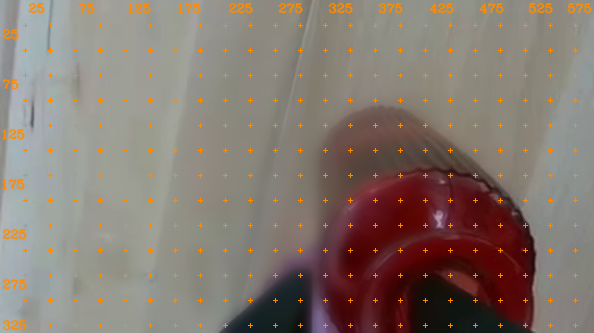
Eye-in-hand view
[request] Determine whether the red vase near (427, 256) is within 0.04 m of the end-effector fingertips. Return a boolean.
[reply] True
